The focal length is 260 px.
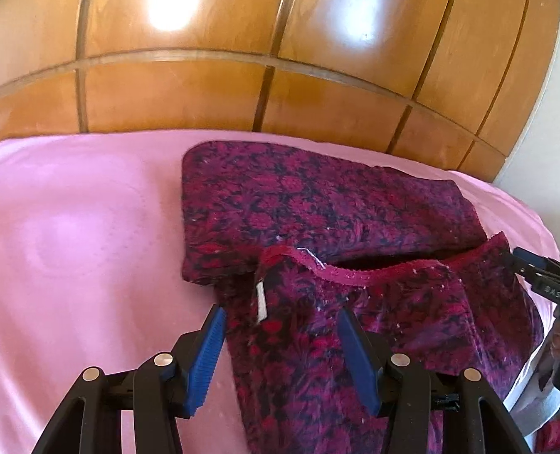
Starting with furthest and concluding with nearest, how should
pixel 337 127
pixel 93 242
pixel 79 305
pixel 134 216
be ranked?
1. pixel 337 127
2. pixel 134 216
3. pixel 93 242
4. pixel 79 305

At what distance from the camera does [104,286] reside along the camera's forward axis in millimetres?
179

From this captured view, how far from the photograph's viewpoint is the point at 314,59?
45.9 cm

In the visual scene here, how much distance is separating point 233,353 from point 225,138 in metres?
0.389

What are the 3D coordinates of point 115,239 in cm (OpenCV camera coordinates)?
(-16.4, 0.9, 21.8)

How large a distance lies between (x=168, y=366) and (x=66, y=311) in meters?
0.165

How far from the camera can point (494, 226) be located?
1.562ft

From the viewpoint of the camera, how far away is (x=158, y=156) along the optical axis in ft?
1.146

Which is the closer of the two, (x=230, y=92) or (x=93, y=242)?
(x=93, y=242)

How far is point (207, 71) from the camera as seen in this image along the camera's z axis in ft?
1.404

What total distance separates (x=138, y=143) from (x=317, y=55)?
1.298 ft

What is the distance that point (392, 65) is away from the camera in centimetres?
49.1

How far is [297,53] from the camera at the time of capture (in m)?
0.443

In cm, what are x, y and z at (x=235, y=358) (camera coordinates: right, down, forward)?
(-3.2, 9.2, 16.0)

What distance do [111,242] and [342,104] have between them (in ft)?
1.823

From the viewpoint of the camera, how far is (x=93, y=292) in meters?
0.170

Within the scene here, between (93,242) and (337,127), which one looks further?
(337,127)

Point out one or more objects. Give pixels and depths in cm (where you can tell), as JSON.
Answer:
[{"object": "small white tag", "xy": [260, 303]}, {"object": "glossy panelled wooden wall", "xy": [199, 54], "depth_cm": 39.7}, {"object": "pale pink bedcover", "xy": [66, 253], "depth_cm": 18.8}]
